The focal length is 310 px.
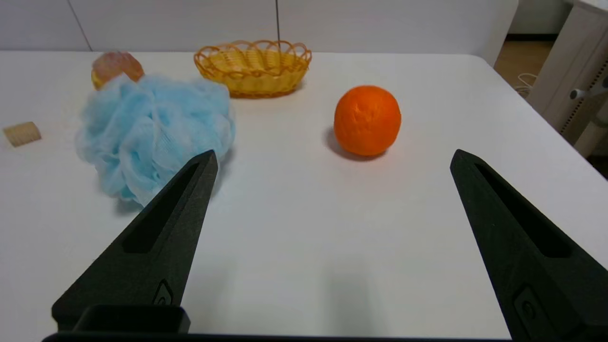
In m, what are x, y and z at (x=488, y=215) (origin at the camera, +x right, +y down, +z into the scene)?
(0.055, 0.013, 0.093)

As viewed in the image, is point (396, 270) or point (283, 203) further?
point (283, 203)

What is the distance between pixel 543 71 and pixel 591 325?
5.513ft

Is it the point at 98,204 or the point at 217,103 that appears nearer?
the point at 217,103

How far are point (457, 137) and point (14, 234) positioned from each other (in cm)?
49.1

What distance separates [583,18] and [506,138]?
120.7 centimetres

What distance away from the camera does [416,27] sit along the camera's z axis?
579 mm

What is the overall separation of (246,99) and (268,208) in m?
0.234

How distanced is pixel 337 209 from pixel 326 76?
31.2cm

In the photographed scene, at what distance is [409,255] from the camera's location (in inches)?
10.16

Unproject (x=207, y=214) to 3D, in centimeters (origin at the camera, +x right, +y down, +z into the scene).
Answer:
(-9.5, 4.1, 29.7)

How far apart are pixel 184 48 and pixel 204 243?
51.4 centimetres

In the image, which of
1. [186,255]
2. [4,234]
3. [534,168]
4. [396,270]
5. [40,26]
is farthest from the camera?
[40,26]

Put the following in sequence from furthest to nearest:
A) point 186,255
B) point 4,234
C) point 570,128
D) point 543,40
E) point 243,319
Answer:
point 543,40 > point 570,128 > point 4,234 > point 243,319 > point 186,255

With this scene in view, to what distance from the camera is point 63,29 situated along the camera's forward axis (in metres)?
0.626

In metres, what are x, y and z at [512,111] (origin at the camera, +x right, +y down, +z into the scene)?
(0.294, -0.087, 0.436)

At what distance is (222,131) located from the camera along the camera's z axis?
28.1cm

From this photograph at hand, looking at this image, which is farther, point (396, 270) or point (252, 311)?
point (396, 270)

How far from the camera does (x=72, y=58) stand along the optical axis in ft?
2.014

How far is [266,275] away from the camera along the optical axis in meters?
0.247

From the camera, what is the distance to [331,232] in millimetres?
278

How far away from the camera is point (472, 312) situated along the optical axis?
0.219m

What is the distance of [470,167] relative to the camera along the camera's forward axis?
10.5 centimetres
